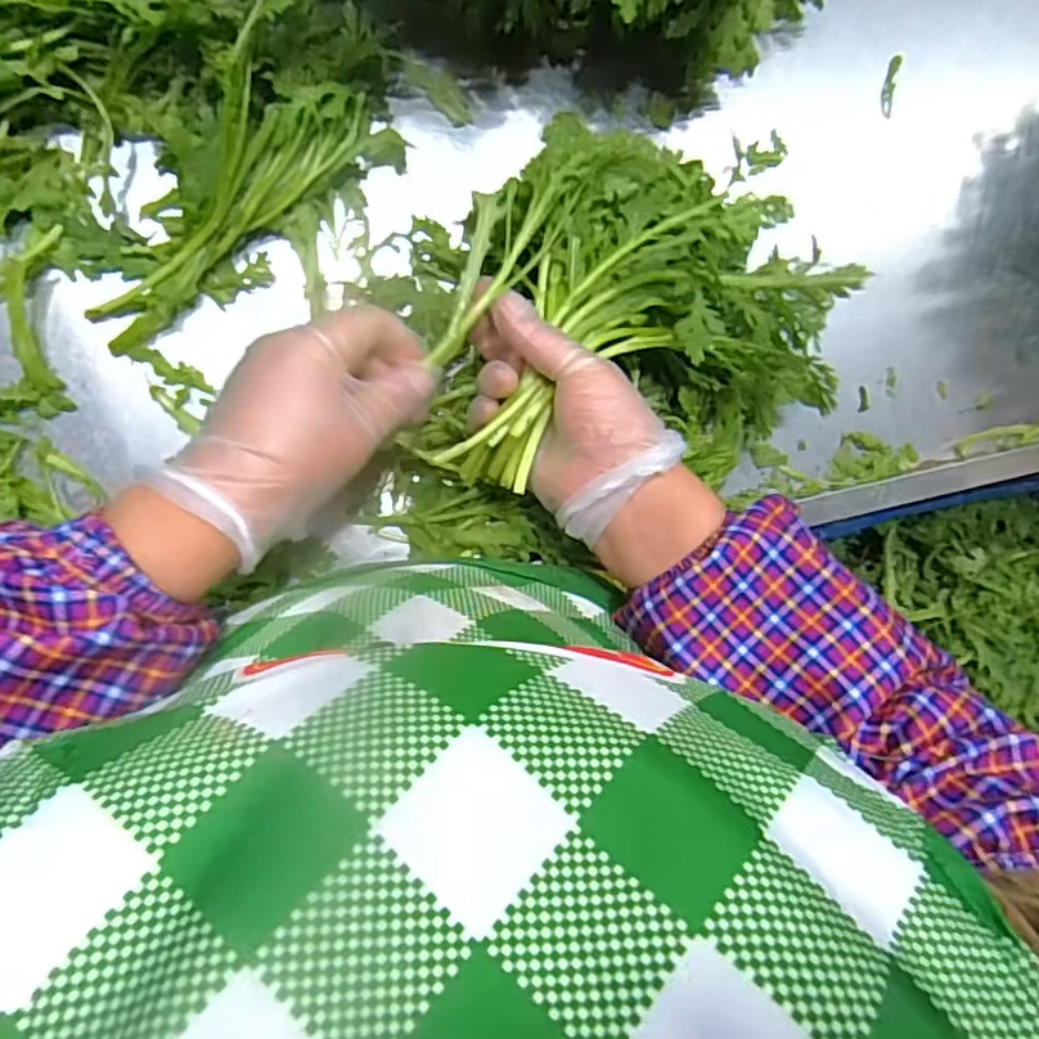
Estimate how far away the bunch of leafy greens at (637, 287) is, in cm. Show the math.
Endpoints: (457, 287), (861, 287)
Actual size ≈ 22.4 cm
Size in the image = 861 - 457 = 404 px
Focal length ≈ 730 px
Depth = focal length · actual size / size in the image = 730 · 22.4 / 404 = 40.5 cm
